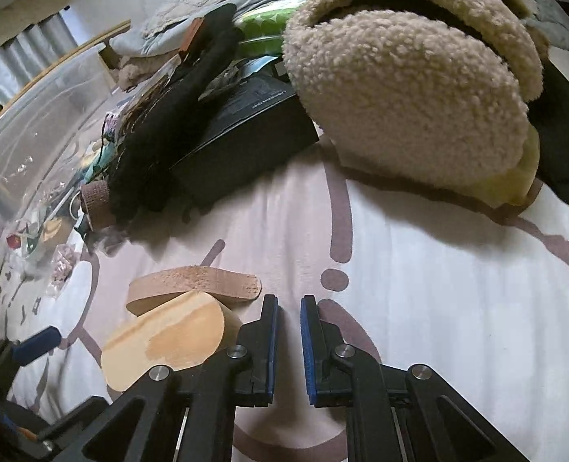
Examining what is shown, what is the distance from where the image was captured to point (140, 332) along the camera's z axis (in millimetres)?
106

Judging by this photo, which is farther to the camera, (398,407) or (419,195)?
(419,195)

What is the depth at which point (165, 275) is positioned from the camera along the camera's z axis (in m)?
0.129

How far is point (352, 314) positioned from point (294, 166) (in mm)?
109

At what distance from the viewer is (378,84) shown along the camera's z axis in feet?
0.276

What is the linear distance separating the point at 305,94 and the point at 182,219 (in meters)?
0.123

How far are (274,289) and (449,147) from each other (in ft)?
0.354

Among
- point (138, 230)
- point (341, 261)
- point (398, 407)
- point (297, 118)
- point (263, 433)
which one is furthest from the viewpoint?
point (138, 230)

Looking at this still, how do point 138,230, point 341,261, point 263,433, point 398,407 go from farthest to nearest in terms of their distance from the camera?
point 138,230 > point 341,261 > point 263,433 > point 398,407

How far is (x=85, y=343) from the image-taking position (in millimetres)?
141

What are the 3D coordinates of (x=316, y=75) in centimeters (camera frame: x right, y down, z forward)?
(1.5, -7.5, 10.4)

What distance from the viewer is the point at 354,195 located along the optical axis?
0.143m

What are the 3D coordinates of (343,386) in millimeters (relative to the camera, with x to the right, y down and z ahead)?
(18, 47, 64)

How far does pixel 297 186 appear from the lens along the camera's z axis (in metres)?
0.161

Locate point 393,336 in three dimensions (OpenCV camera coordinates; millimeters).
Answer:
(47, 45, 95)

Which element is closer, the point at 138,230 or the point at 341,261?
the point at 341,261

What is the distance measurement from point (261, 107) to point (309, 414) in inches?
6.72

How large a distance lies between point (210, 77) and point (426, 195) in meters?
0.174

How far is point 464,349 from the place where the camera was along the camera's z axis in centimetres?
7.9

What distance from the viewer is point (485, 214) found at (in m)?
0.109

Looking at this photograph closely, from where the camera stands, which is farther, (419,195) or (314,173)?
(314,173)

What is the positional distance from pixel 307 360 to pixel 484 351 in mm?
80

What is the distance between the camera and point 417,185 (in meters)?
0.134
